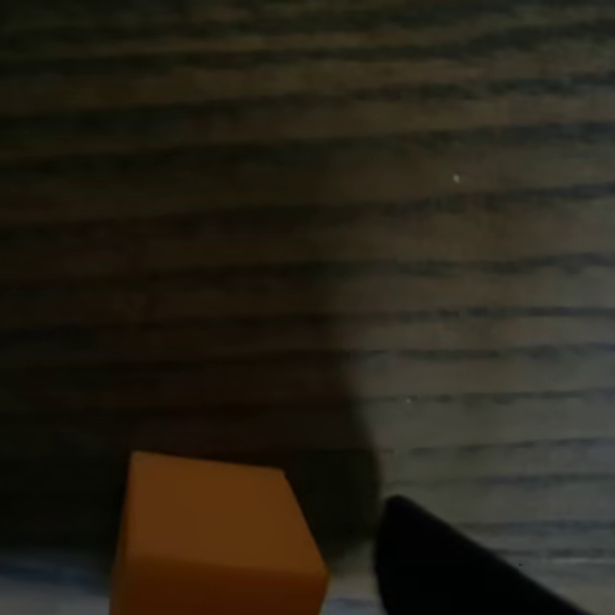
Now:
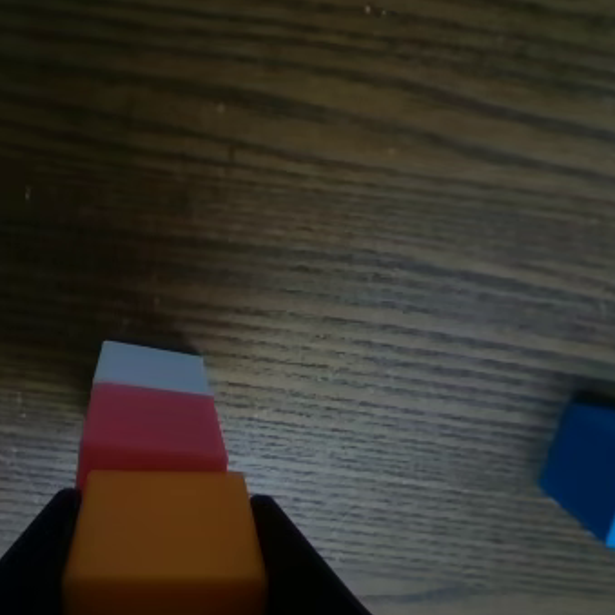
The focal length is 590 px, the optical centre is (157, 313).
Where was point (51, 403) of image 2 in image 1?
out of view
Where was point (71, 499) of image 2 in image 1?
on the gripper
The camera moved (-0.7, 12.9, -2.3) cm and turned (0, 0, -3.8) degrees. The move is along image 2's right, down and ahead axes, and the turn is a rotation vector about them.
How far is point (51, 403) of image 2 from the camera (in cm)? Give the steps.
Same point in image 1: out of view, so can't triangulate
Depth by eye ≈ 15.4 cm
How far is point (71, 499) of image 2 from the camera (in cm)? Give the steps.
Same point in image 1: it moves with the camera, so can't triangulate
Depth by eye ≈ 9.2 cm
